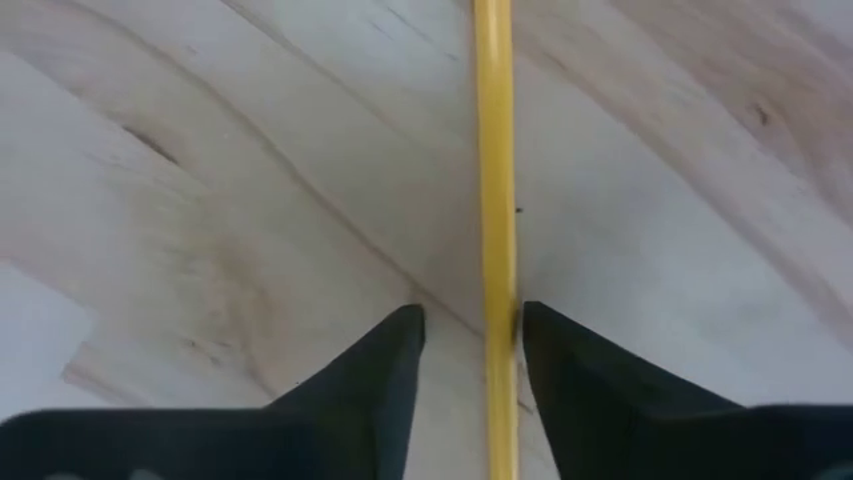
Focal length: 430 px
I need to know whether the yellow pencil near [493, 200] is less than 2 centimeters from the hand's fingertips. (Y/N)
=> N.
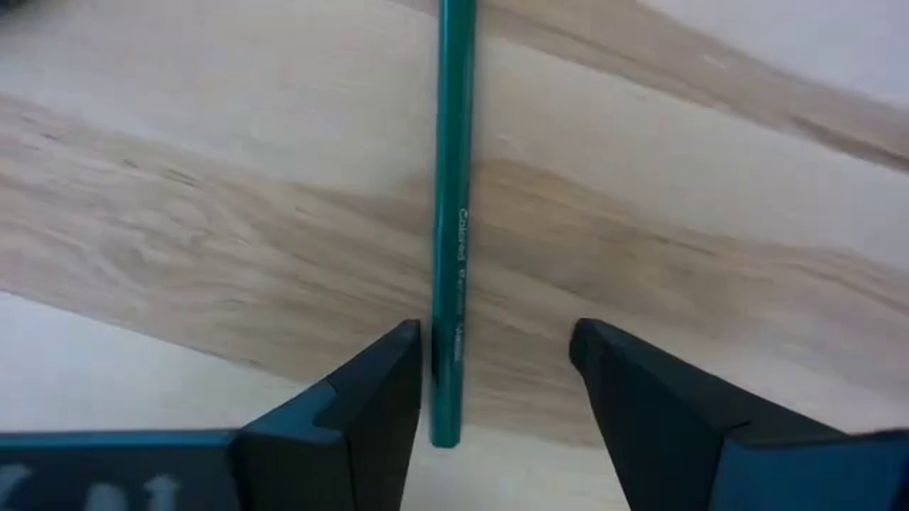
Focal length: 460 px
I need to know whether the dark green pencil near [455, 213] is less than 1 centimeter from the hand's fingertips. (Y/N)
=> N.
